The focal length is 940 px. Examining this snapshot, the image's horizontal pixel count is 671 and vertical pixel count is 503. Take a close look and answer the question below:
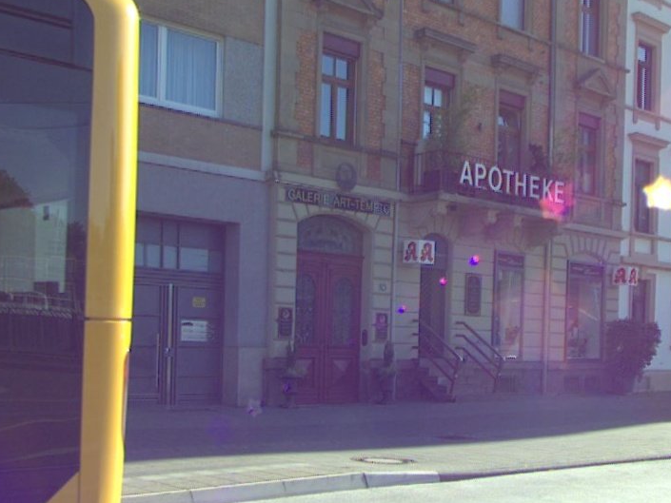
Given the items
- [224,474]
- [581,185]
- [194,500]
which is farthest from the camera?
[581,185]

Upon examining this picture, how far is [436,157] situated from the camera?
70.8 feet

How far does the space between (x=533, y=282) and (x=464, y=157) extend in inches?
194

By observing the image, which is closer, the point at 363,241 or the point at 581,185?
the point at 363,241

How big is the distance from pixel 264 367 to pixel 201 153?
4263mm

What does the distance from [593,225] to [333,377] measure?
32.5 feet

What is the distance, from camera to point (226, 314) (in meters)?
19.1

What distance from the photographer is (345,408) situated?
60.1 ft

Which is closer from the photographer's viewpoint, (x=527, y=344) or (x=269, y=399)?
(x=269, y=399)

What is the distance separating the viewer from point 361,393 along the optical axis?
20973 mm

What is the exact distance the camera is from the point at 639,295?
28840mm

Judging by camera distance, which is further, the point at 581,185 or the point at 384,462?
the point at 581,185

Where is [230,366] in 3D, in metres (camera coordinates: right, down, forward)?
(-2.11, 2.25, 18.88)

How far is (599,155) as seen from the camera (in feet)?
89.8

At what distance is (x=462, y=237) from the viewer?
23187 mm

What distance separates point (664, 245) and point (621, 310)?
3.14 metres

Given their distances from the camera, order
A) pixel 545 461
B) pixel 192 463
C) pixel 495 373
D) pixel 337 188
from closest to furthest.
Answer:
pixel 192 463 < pixel 545 461 < pixel 337 188 < pixel 495 373

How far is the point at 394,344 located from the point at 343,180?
378 cm

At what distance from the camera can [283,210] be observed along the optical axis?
19.4m

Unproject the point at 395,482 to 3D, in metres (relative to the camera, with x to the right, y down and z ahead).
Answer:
(0.59, 2.20, 9.17)

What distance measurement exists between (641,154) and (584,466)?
1985 cm

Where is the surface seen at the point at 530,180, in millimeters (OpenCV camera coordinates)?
(4725, -1618, 23249)

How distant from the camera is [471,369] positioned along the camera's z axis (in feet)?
73.4
